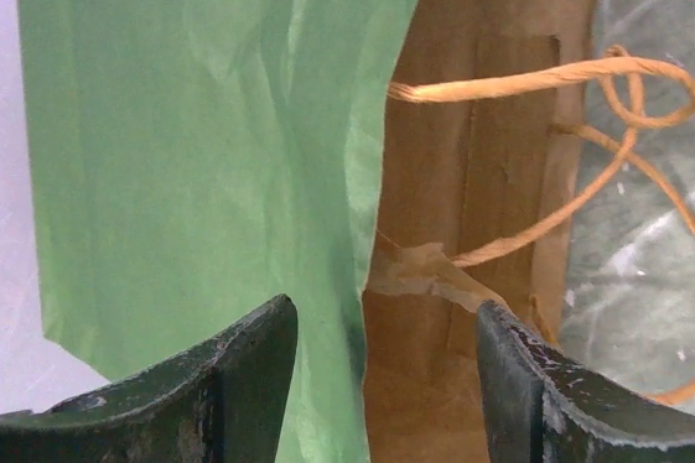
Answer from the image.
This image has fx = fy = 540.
Prompt: gripper pushed 23 cm where it points... still short of the paper bag located at (478, 171)? (yes/no)
Response: no

